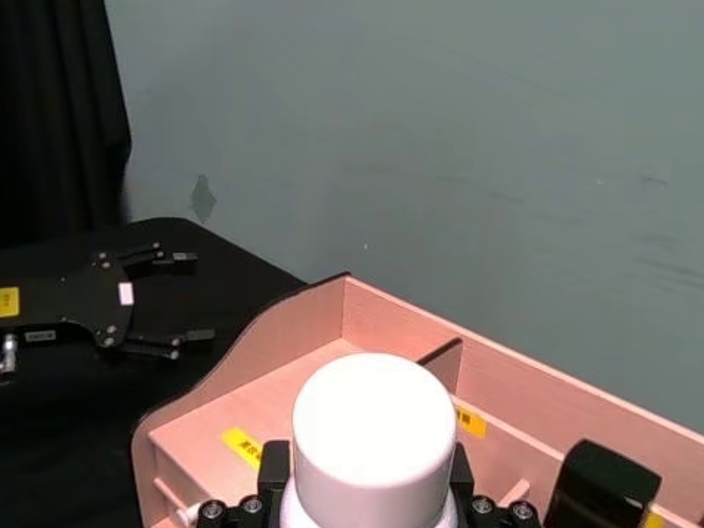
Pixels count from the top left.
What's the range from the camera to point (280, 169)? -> 28.9 in.
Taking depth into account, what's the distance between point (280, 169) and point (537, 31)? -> 14.5 in.
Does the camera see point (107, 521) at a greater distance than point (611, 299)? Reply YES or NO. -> NO.
